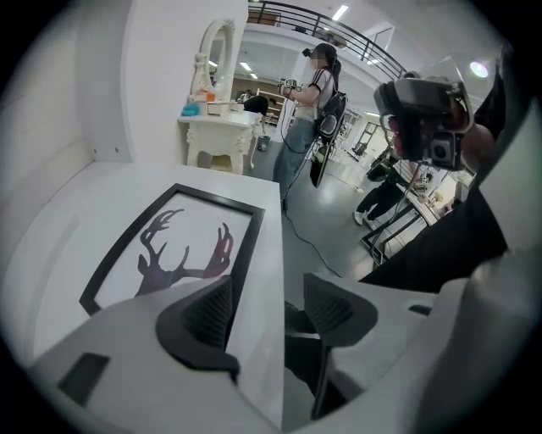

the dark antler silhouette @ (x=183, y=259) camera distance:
5 inches
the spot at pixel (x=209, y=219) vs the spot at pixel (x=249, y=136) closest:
the spot at pixel (x=209, y=219)
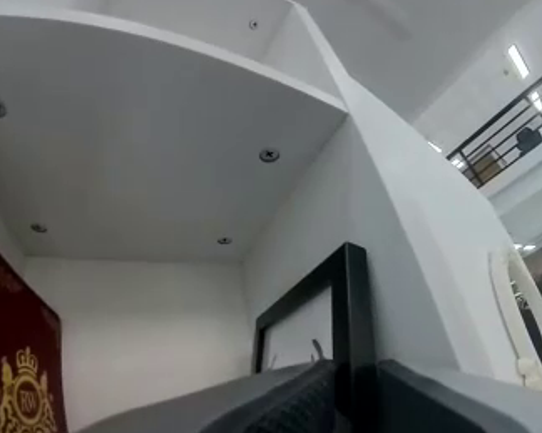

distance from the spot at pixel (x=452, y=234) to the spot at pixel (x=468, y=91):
169 inches
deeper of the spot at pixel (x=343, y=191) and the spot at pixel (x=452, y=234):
the spot at pixel (x=452, y=234)
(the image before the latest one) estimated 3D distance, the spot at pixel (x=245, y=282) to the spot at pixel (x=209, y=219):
4 inches
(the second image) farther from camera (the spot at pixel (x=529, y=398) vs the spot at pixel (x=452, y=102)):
the spot at pixel (x=452, y=102)
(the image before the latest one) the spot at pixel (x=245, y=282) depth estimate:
5 inches
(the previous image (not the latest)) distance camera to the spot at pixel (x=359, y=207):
62 inches
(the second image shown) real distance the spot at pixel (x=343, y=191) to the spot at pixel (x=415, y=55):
180 inches
